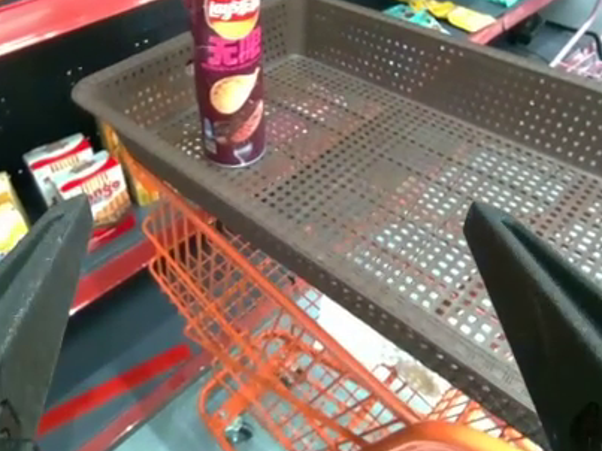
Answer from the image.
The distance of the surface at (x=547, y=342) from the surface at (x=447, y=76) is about 57.6 cm.
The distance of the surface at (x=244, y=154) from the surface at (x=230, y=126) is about 4.2 cm.
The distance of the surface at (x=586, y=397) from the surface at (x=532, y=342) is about 1.7 cm.
